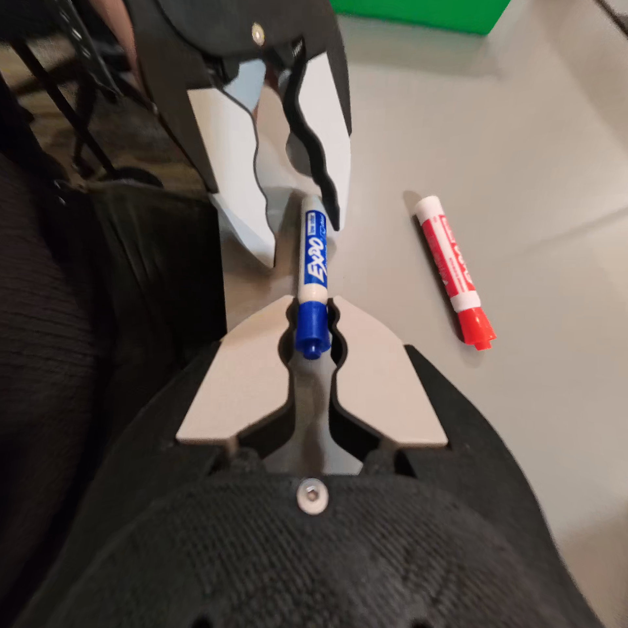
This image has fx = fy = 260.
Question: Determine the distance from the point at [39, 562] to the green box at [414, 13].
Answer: 58.9 cm.

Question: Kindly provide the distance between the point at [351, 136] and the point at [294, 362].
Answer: 21.4 cm.

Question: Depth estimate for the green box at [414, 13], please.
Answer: 30.7 cm.

